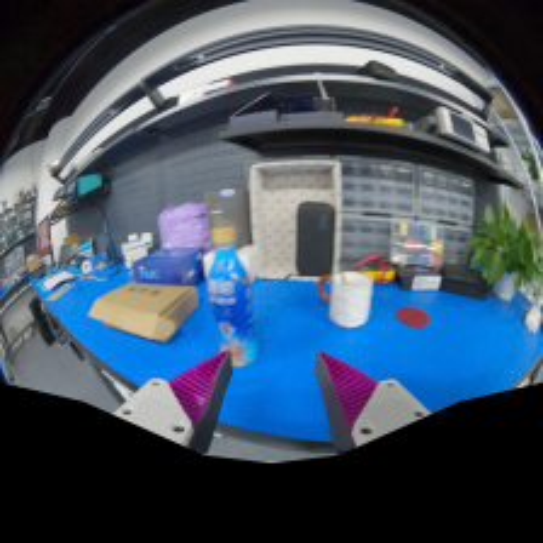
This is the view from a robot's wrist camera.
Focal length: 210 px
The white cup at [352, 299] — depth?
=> 337 mm
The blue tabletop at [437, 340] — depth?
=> 271 mm
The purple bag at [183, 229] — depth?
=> 713 mm
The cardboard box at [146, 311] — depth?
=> 321 mm
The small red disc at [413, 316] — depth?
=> 355 mm
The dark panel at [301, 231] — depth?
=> 562 mm
